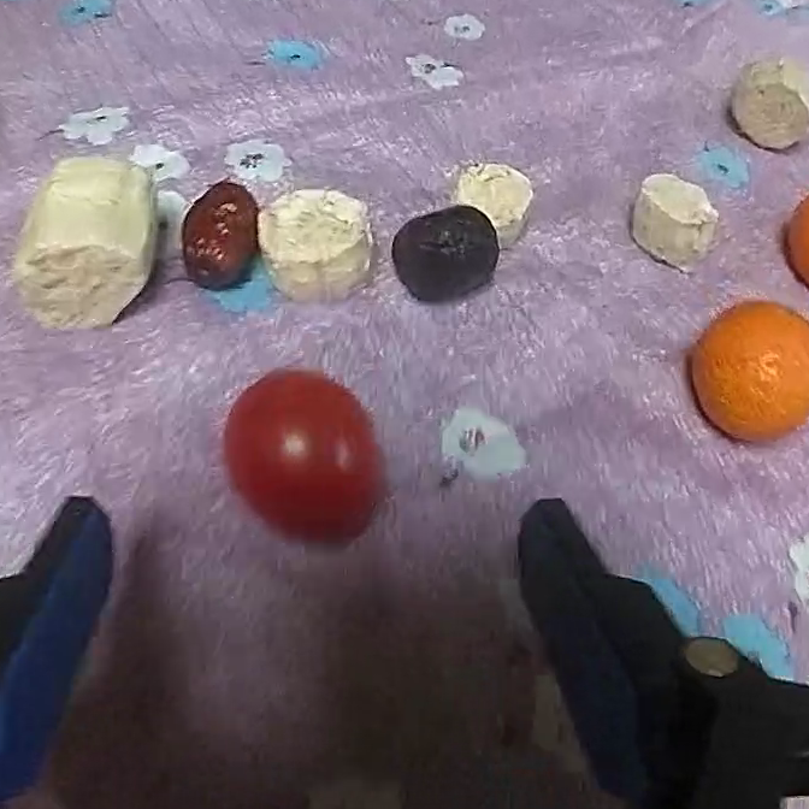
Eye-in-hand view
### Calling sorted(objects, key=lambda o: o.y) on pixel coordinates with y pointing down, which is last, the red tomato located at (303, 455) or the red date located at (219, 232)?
the red tomato

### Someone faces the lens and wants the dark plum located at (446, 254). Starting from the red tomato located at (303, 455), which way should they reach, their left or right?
left

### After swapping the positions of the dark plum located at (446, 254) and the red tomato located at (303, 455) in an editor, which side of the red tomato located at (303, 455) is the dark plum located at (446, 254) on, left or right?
left

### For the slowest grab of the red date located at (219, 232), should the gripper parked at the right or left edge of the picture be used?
right

